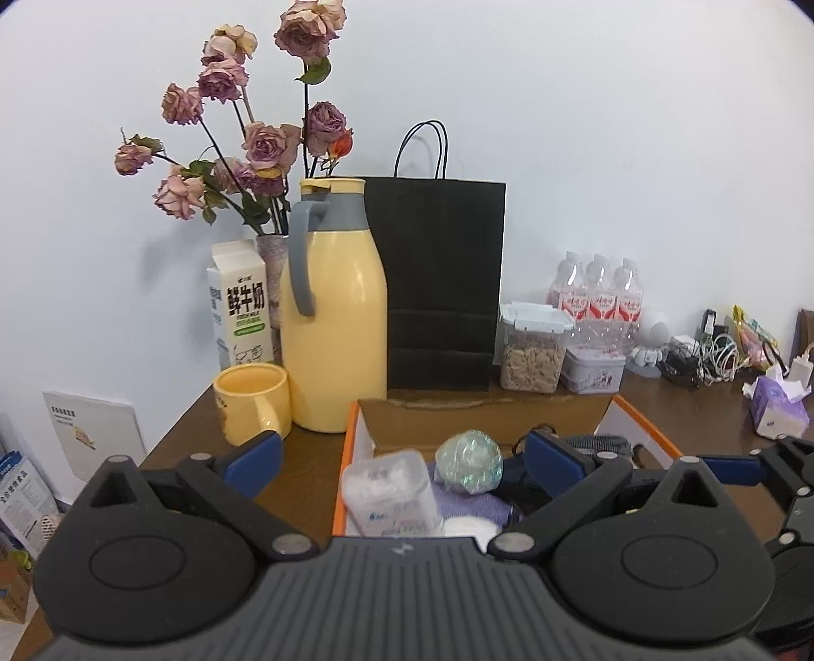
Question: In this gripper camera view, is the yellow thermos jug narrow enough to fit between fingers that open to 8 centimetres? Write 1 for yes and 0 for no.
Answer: 0

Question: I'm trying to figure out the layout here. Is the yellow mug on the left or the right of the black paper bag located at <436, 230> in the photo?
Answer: left

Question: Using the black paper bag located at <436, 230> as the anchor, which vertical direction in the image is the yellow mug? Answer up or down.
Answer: down

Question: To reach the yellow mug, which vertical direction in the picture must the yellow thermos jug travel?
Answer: down

